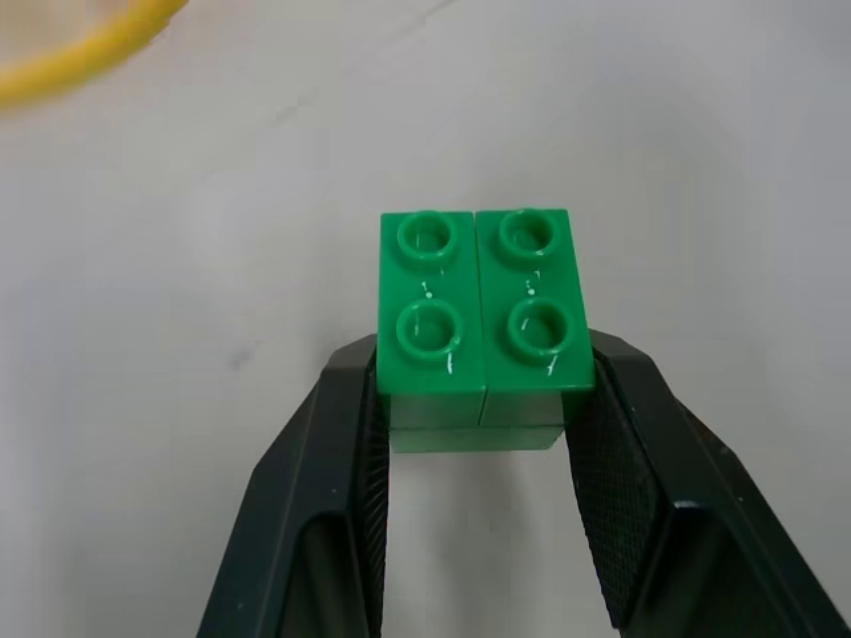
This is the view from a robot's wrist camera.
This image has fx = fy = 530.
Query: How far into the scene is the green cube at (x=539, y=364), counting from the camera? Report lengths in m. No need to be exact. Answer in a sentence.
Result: From the lens, the green cube at (x=539, y=364) is about 0.08 m away.
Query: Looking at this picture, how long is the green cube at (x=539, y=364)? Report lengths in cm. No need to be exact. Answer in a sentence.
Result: At its longest, the green cube at (x=539, y=364) measures roughly 4 cm.
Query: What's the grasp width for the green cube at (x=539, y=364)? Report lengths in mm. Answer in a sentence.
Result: A grasp on the green cube at (x=539, y=364) requires a jaw opening of about 16 mm.
